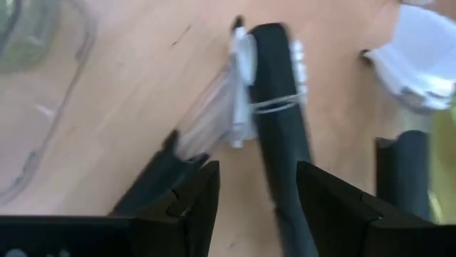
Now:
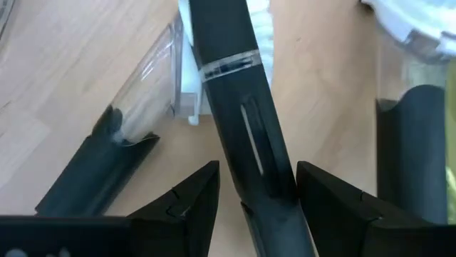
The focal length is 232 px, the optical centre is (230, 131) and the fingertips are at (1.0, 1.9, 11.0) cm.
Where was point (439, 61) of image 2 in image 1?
[426, 112]
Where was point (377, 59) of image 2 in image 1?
[376, 103]
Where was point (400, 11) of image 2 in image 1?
[396, 71]
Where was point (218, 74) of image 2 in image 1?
[267, 110]
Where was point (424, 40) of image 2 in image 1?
[413, 96]
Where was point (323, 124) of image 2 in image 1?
[331, 154]
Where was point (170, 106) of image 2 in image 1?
[223, 132]
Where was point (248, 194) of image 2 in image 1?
[283, 203]
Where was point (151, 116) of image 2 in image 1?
[207, 139]
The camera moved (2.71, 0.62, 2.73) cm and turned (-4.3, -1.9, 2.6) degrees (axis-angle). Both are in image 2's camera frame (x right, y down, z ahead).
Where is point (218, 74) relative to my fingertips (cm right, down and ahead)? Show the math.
Same point in image 1: (267, 110)
Lens distortion: small
Without the rotation = (267, 110) rotated by (4.3, 1.9, -2.6) degrees = (274, 90)
Shift in x = 274 - 218 = 56 px
Pixels from centre = 274 - 230 = 44 px
Depth = (focal length * move right - pixels from centre * move ahead) / shift = (232 * 2.71 - 44 * 2.73) / 56 = (628.72 - 120.12) / 56 = 508.6 / 56 = 9.1 cm
Right of the camera = (x - centre x) * depth / focal length = (218 - 230) * 9.1 / 232 = -0.5 cm
Down from the camera = (y - centre y) * depth / focal length = (74 - 131) * 9.1 / 232 = -2.2 cm
From the fingertips = (right, down, depth) - fingertips = (-0.5, -2.2, 9.1) - (1.0, 1.9, 11.0) = (-1.5, -4.1, -1.9) cm
Would the fingertips close on that exact spot? no
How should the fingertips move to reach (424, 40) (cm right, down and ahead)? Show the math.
Same point in image 1: (413, 96)
Lens distortion: small, but the shift is too small to rely on once the turn is undone
Estimated depth: about 13.2 cm
Right of the camera: about 11.2 cm
Down from the camera: about -5.2 cm
From the fingertips = (right, down, depth) - fingertips = (11.2, -5.2, 13.2) - (1.0, 1.9, 11.0) = (10.2, -7.1, 2.2) cm
Would the fingertips close on that exact spot? no
